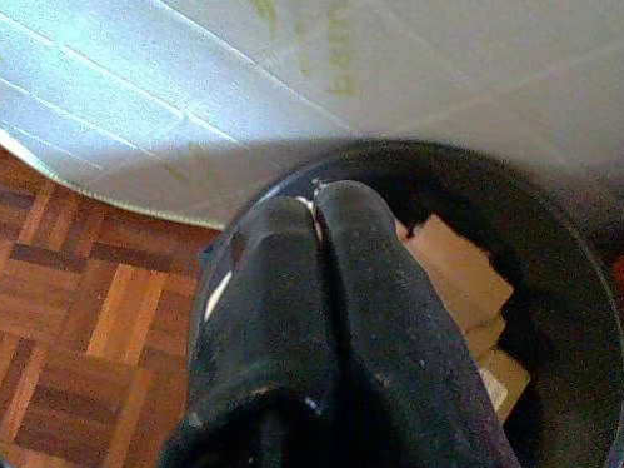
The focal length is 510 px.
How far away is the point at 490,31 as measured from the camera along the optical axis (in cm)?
25.4

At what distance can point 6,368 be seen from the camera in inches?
27.50

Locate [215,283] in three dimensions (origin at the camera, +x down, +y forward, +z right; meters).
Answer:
(0.037, 0.381, -0.073)

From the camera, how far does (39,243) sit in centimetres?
75.7

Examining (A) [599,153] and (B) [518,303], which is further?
(B) [518,303]

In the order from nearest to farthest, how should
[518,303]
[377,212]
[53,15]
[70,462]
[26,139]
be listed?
[377,212] < [53,15] < [518,303] < [26,139] < [70,462]

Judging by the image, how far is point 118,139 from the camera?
19.49 inches

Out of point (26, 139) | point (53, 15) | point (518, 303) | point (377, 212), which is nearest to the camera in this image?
point (377, 212)

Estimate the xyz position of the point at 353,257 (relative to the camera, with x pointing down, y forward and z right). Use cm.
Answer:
(0.3, 6.9, 0.5)

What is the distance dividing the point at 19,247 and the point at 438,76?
0.703 meters

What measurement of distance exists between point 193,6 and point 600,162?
0.287 m

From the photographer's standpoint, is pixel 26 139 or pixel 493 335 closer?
pixel 493 335

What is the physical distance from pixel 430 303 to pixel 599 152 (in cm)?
33.1

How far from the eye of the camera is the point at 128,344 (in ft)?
2.256

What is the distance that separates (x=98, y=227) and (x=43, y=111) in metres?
0.306

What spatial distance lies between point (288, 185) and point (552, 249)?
0.677 ft

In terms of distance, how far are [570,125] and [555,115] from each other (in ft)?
0.049

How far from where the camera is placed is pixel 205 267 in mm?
397

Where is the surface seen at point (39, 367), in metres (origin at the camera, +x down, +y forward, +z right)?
(0.181, 0.693, -0.372)

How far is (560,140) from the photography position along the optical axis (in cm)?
33.6

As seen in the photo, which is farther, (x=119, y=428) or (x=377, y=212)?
(x=119, y=428)

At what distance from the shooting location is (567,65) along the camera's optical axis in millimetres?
267

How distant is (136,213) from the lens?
752 mm
